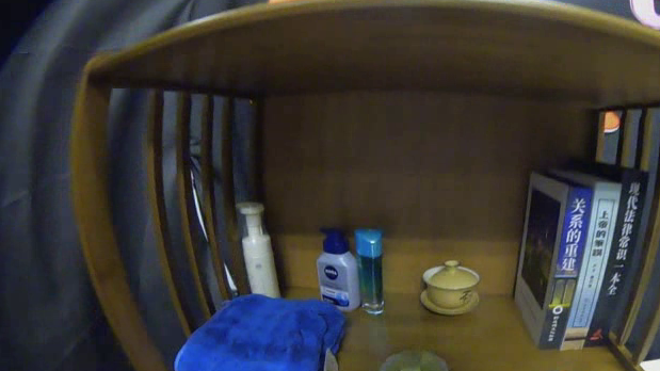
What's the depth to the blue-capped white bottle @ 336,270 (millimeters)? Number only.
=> 502
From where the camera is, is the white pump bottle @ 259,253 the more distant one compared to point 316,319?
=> Yes
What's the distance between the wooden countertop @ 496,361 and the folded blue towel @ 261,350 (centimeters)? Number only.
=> 28
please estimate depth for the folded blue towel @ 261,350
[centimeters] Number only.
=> 34
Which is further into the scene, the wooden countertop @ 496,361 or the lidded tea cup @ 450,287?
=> lidded tea cup
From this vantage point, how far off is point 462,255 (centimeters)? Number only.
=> 53
